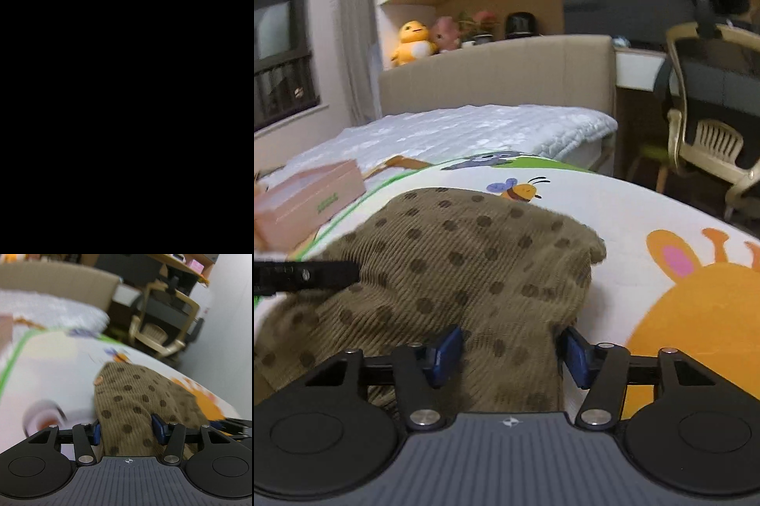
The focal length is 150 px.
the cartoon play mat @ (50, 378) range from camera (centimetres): 23.0
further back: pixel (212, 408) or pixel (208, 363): pixel (208, 363)
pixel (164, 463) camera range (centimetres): 6.0
